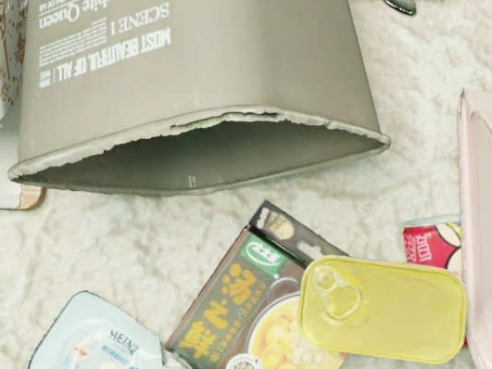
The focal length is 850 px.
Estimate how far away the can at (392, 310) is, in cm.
55.4
